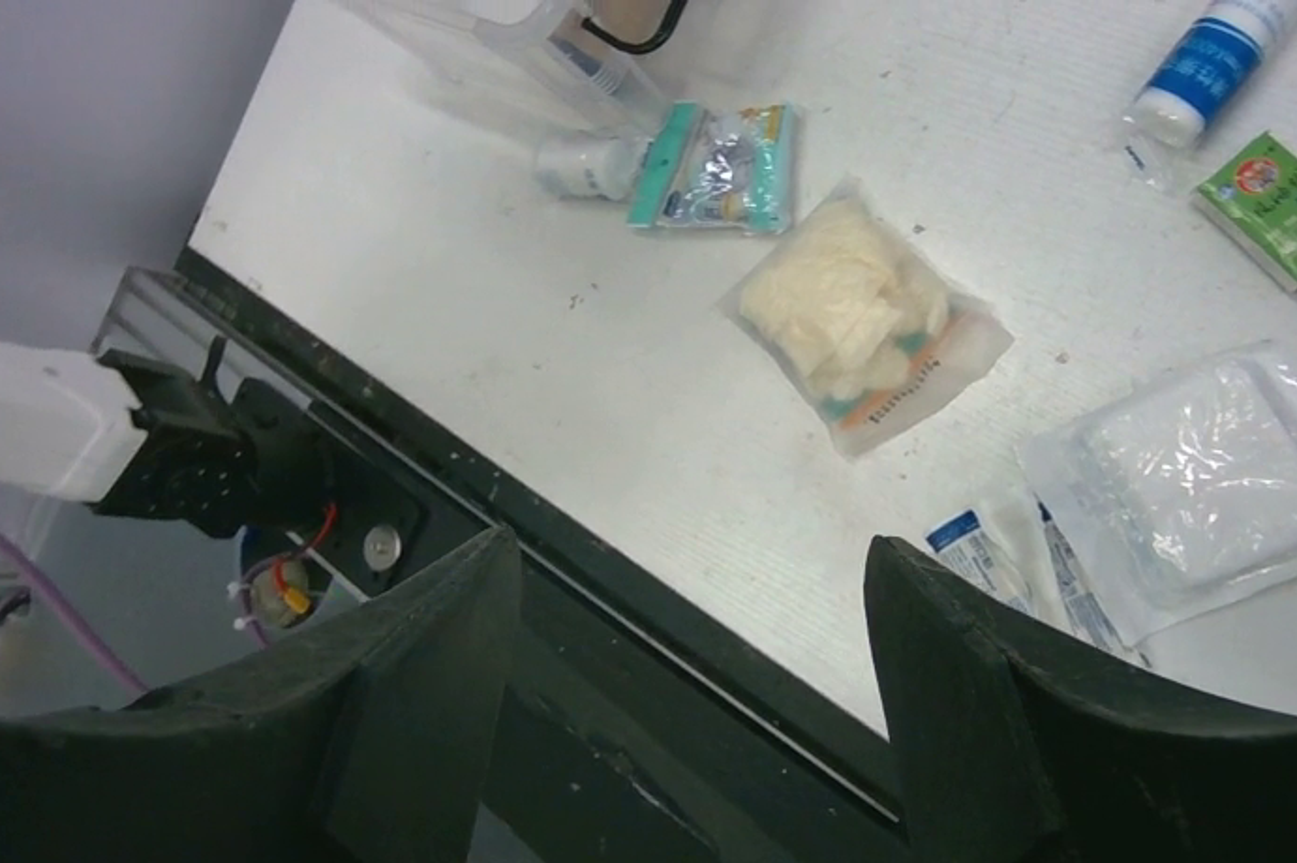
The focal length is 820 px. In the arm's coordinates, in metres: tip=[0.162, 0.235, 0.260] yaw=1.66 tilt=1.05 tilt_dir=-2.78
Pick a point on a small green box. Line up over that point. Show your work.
Small green box: at (1266, 197)
Going straight down, the gripper lands at: (929, 546)
Error right in the image ≈ 0.141 m
Error up in the image ≈ 0.139 m
Image right, in the arm's axes = (cos(yaw), sin(yaw)) = (cos(1.66), sin(1.66)) = (-0.089, 0.996)
Image up, in the arm's axes = (-sin(yaw), cos(yaw)) = (-0.996, -0.089)
Move = error right × image right + error up × image up = 0.141 × (-0.089, 0.996) + 0.139 × (-0.996, -0.089) = (-0.151, 0.128) m
Target = tip + move = (0.162, 0.235) + (-0.151, 0.128) = (0.011, 0.363) m
Distance to move = √((-0.151)² + 0.128²) = 0.198 m
Already lined up (within 0.02 m)? 0.198 ≥ 0.02, so no
